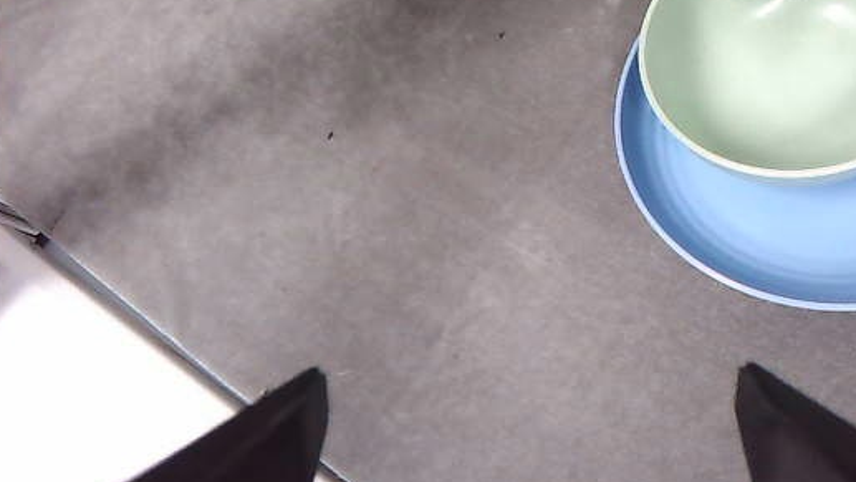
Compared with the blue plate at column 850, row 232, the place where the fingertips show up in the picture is lower.
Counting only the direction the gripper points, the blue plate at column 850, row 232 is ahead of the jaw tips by 21.3 centimeters.
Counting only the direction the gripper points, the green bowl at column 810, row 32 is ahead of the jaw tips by 29.2 centimeters.
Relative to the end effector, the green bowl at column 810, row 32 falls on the right.
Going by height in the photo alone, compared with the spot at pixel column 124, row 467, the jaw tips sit higher.
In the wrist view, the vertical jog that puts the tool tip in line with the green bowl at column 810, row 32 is 1.8 centimeters up.
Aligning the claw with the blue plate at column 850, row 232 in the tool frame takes 14.6 centimeters to the right and 6.1 centimeters down.
